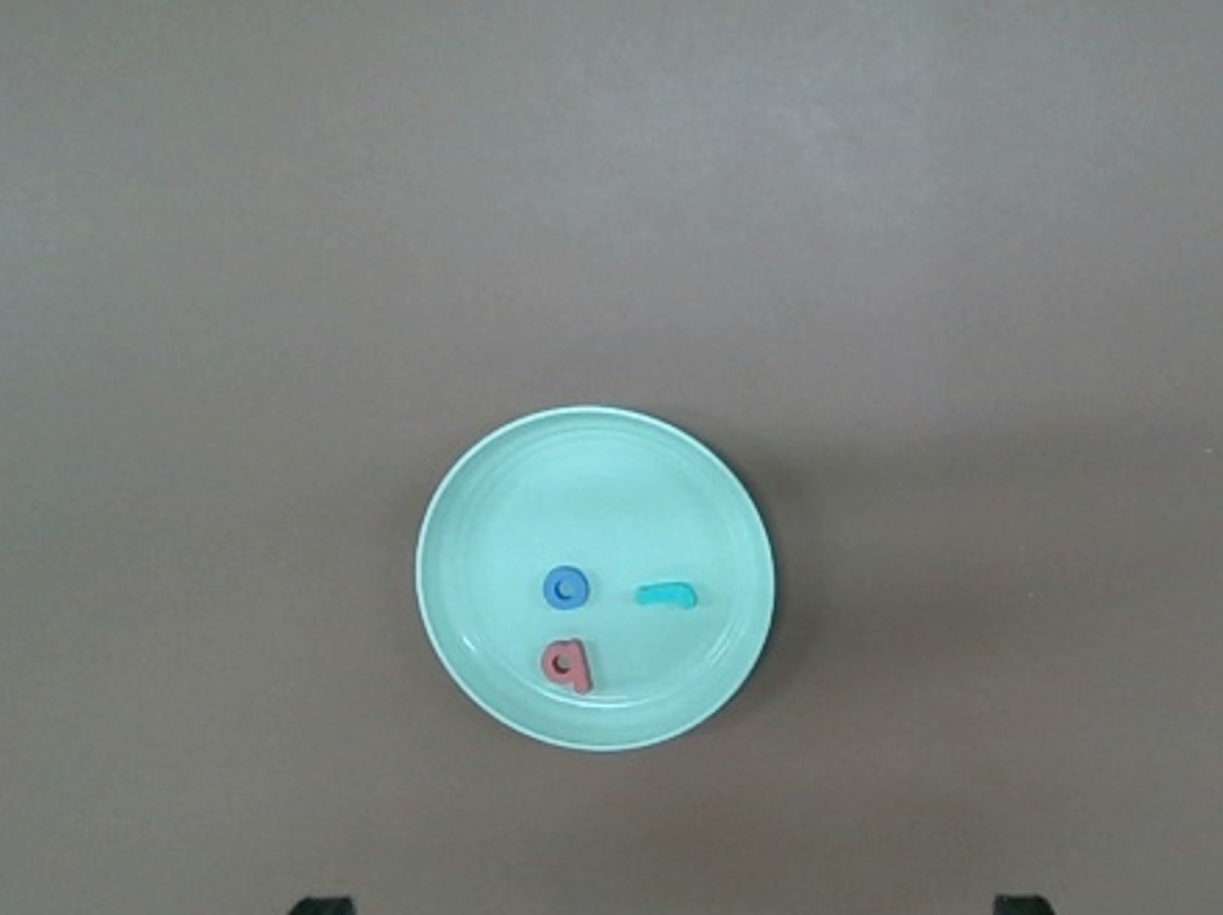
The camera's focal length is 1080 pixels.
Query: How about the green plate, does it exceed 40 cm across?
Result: No.
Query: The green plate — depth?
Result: 60 cm.
